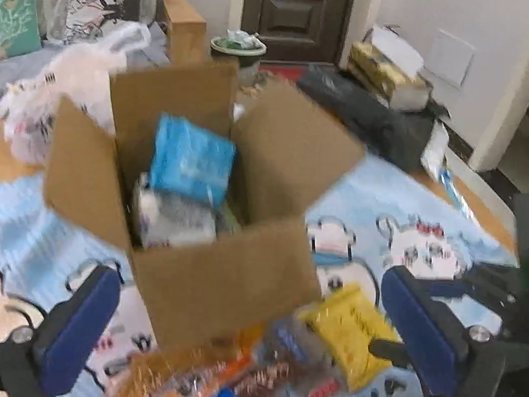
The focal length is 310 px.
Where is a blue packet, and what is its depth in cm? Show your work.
Pixel: (191, 162)
Endpoints: (181, 194), (201, 128)
Apparent size = √((201 − 181)² + (194 − 128)²) = 69 px
Physical size ≈ 6.9 cm
Distance from the camera = focal length × physical size / apparent size = 310 × 6.9 / 69 = 31.0 cm
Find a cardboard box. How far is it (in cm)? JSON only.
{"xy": [203, 293], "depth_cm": 20.5}
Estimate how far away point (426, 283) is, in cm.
23.4
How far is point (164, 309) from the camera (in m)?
0.194
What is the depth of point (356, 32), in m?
2.074
